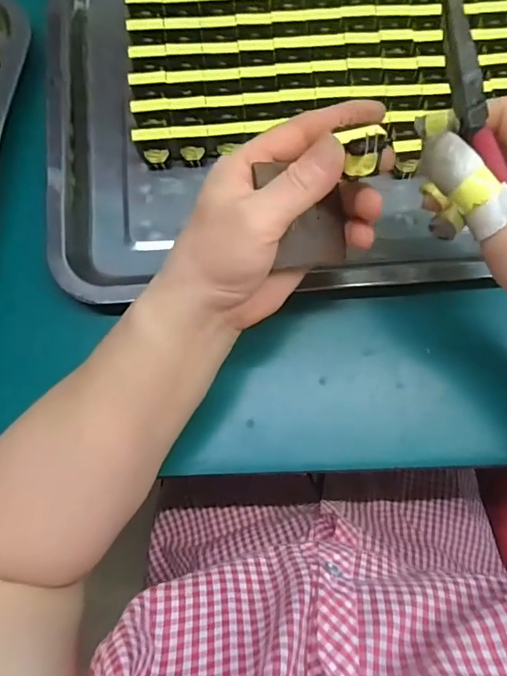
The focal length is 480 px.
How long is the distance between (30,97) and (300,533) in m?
0.390

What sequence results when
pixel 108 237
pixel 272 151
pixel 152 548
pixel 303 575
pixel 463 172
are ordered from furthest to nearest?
pixel 152 548 → pixel 108 237 → pixel 303 575 → pixel 272 151 → pixel 463 172

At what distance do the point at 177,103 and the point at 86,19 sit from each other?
0.104m

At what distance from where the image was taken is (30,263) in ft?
1.133

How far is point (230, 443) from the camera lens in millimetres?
308

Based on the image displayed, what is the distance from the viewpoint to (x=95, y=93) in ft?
1.216

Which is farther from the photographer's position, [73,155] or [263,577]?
[73,155]

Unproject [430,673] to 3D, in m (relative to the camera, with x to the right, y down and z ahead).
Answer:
(0.077, 0.147, 0.191)

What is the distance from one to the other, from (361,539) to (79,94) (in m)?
0.397

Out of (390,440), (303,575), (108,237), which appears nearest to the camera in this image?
(303,575)

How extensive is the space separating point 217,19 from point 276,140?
180mm

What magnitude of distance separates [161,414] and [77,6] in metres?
0.311

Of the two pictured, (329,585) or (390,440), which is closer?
(329,585)

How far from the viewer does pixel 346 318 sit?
12.64 inches

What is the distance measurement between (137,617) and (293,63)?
14.12 inches

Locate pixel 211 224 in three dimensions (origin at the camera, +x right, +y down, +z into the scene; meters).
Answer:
(-0.017, -0.050, 0.222)

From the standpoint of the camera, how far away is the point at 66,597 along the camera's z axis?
266 mm

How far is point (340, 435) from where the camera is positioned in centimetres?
30.8

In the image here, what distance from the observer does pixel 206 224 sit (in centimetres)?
22.3

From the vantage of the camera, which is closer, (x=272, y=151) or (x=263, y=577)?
(x=272, y=151)

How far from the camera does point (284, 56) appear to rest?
349 millimetres

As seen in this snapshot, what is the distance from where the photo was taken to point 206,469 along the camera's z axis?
304 mm

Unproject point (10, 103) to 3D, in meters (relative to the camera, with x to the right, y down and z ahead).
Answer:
(-0.156, -0.152, 0.353)
